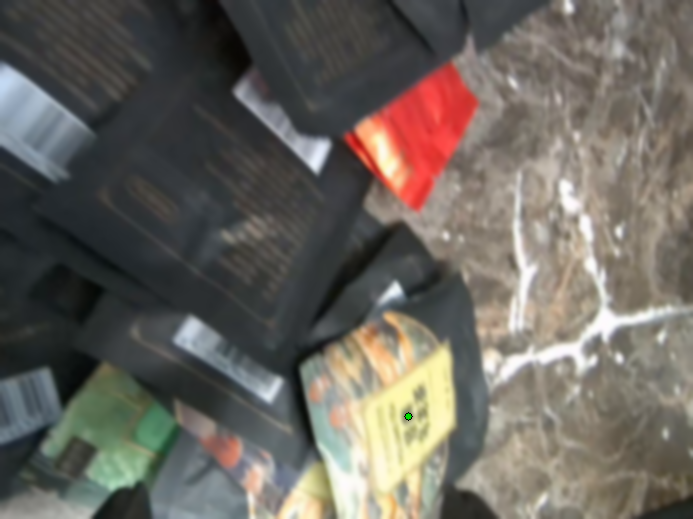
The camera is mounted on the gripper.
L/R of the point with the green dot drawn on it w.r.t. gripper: right
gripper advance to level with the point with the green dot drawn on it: 0.056 meters
